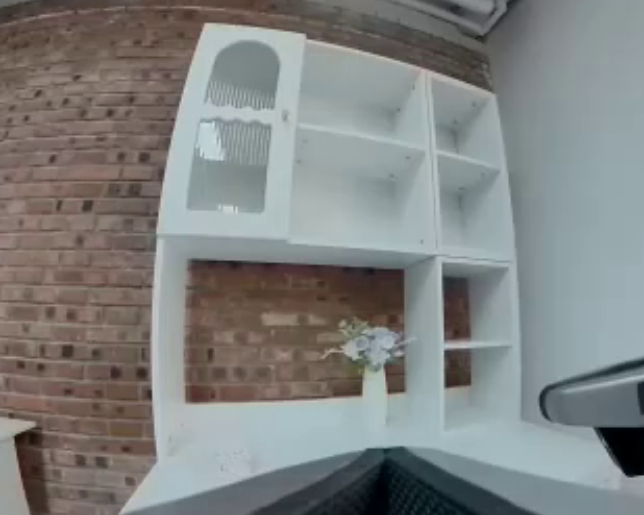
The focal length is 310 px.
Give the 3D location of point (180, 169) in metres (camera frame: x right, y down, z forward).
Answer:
(-0.340, -0.211, 0.742)

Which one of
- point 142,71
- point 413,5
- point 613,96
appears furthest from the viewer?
point 413,5

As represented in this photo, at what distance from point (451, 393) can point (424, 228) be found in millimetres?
611

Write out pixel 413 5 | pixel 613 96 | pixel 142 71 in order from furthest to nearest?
pixel 413 5
pixel 142 71
pixel 613 96

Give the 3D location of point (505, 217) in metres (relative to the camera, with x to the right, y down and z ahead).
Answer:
(0.598, -0.144, 0.930)

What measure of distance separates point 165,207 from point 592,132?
1.370m

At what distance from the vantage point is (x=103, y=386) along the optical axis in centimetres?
88.9

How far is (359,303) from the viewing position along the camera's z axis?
1.090m

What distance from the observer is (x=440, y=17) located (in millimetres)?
1346

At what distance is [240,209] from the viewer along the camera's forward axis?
2.466 feet

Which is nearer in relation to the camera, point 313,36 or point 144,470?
point 144,470

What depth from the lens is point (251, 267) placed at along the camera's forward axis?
1050mm

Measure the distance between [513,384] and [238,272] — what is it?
0.959 m

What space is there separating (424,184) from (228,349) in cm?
80.0

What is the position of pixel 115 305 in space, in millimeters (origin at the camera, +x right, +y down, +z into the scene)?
(-670, 139, 950)

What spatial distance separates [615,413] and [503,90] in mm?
1705

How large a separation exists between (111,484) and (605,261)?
1.797 metres

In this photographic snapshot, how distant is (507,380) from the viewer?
0.822m

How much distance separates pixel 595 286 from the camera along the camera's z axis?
0.802m

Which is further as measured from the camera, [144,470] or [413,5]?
[413,5]

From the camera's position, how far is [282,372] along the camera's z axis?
0.997m

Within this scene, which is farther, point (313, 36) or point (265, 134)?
point (313, 36)

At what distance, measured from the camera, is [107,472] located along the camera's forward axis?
0.826m
